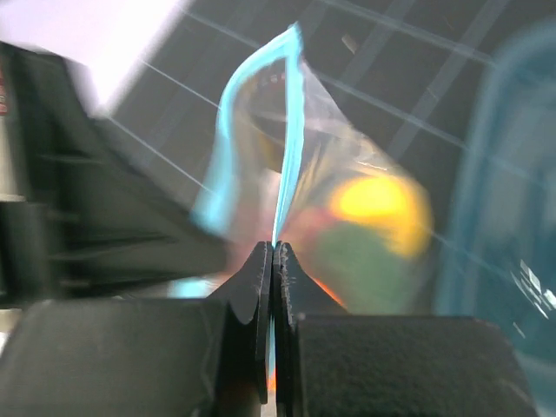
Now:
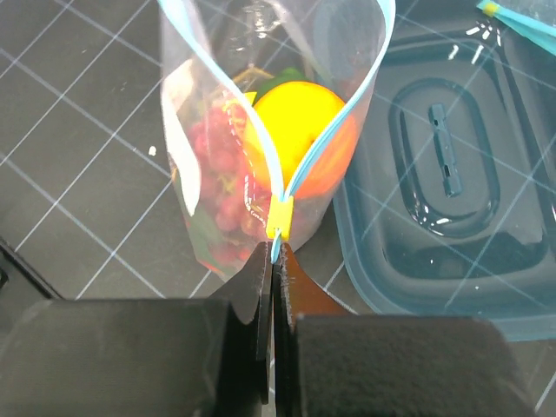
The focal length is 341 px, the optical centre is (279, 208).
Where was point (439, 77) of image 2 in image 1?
out of view
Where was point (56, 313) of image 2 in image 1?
on the gripper
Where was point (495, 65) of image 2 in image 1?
out of view
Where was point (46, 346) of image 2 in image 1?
on the gripper
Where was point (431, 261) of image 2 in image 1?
out of view
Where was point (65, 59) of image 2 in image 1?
[189, 137]
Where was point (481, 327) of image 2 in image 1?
on the gripper
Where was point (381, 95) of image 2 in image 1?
[529, 169]
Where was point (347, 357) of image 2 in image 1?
on the gripper
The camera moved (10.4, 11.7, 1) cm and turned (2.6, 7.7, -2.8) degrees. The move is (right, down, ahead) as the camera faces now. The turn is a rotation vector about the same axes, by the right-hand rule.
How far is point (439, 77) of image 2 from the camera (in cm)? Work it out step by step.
In image 1: out of view, so can't triangulate
Depth ≈ 38.7 cm
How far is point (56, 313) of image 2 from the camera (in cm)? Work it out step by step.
In image 1: it moves with the camera, so can't triangulate
Depth ≈ 3.3 cm
